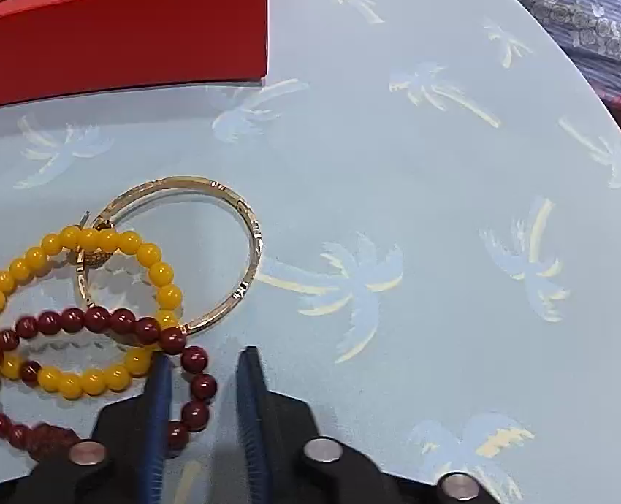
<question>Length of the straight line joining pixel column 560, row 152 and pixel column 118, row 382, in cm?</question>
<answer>Around 21.1 centimetres</answer>
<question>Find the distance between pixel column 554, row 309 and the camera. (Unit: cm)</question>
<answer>Around 14.8 centimetres</answer>
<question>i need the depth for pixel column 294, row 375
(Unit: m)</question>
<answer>Around 0.127 metres</answer>
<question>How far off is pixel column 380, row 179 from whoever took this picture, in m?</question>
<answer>Around 0.169 metres</answer>
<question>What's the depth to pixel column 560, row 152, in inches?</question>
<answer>Around 7.6 inches</answer>
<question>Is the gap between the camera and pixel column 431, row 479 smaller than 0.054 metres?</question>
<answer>No</answer>
